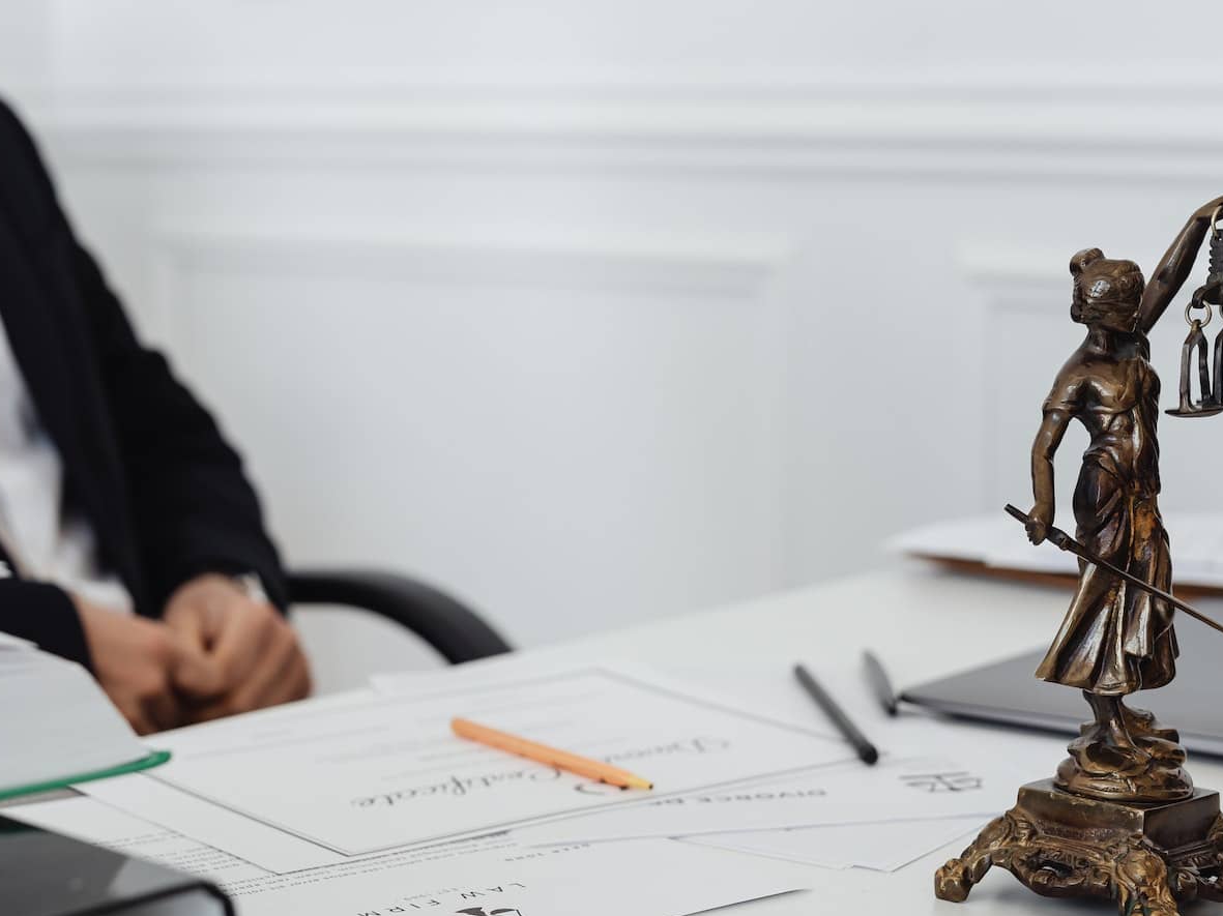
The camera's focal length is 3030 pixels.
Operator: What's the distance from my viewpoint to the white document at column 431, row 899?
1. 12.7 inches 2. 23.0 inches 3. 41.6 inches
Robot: 3. 41.6 inches
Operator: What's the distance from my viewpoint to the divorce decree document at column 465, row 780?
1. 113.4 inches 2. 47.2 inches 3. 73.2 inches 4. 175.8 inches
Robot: 2. 47.2 inches
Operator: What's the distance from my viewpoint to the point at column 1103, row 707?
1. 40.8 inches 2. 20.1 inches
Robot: 1. 40.8 inches
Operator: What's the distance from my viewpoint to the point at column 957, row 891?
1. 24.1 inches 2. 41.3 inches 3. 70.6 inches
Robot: 2. 41.3 inches
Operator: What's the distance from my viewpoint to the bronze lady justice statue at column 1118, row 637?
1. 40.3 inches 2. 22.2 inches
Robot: 1. 40.3 inches
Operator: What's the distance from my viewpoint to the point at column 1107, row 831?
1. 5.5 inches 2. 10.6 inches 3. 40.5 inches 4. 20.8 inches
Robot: 3. 40.5 inches
